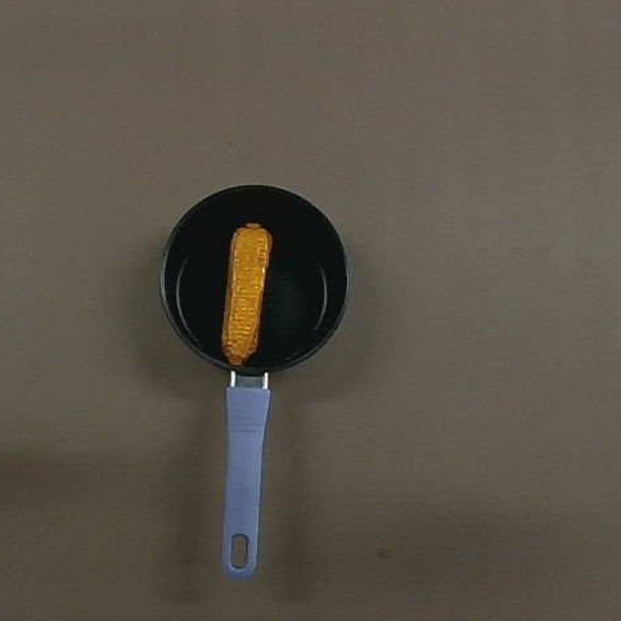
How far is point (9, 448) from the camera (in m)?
0.860
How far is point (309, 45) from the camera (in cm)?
92.4
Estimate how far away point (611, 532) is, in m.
0.854
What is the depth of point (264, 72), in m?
0.918
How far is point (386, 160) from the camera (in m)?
0.904
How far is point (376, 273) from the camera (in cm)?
88.8
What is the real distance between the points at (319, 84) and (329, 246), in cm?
18.2
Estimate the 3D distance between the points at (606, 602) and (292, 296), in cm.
42.2
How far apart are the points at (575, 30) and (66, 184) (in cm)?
55.5
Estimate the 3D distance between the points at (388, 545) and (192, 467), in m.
0.205
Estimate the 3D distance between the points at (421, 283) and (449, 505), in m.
0.220
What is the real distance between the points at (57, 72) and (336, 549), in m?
0.559
